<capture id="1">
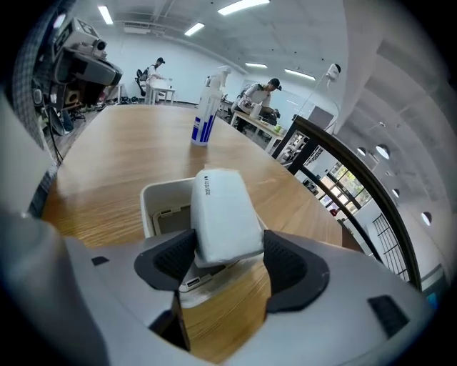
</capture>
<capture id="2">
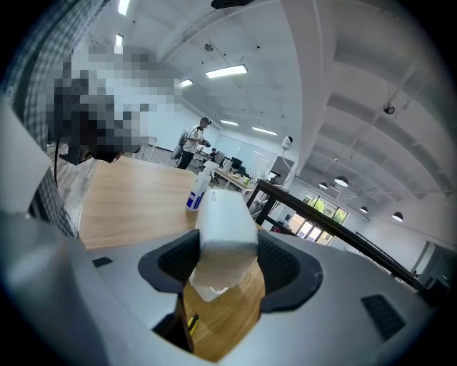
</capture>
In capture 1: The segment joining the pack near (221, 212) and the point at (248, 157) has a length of 36.6 centimetres.
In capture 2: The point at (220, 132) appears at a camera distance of 633.2 centimetres.
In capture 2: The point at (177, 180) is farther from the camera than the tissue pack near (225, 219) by 62.4 centimetres.
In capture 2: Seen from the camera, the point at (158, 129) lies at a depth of 421.6 centimetres.
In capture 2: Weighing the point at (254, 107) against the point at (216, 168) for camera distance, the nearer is the point at (216, 168).
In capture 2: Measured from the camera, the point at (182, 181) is 75.5 centimetres away.
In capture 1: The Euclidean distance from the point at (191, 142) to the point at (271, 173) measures 31.9 centimetres.
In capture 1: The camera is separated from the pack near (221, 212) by 9.5 centimetres.
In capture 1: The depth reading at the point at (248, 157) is 42.8 centimetres.
